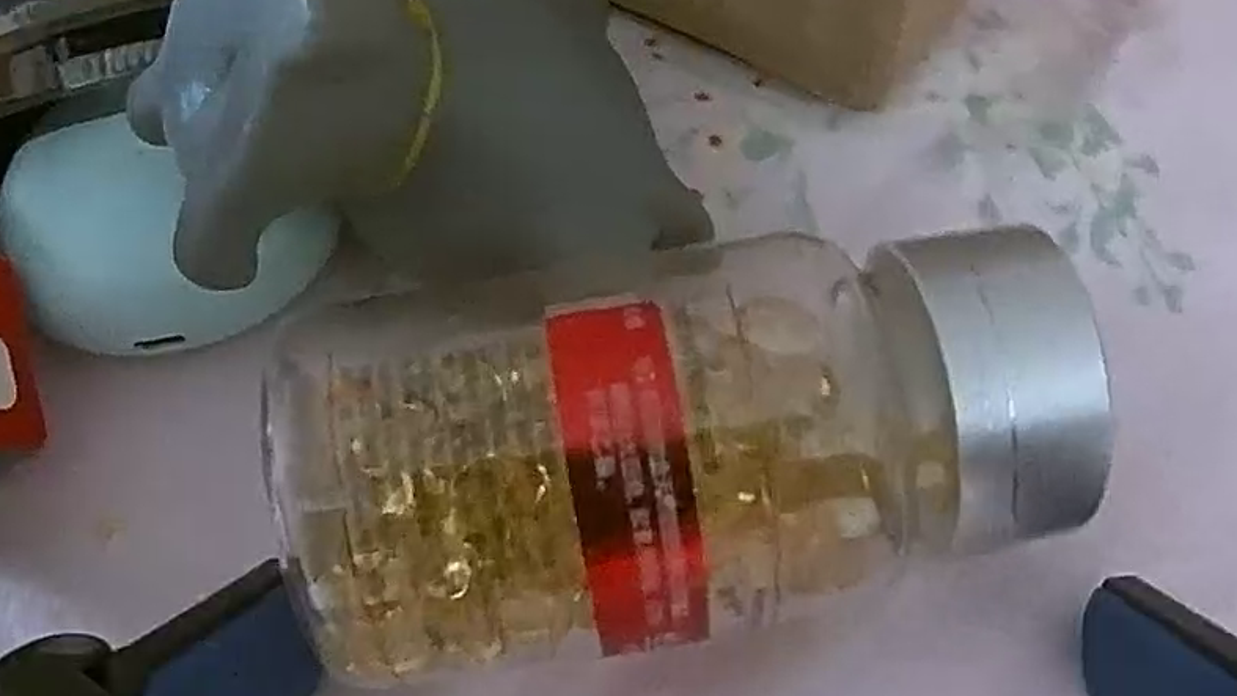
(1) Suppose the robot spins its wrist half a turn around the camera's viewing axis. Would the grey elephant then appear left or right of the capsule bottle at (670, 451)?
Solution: right
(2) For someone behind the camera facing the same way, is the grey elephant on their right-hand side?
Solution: no
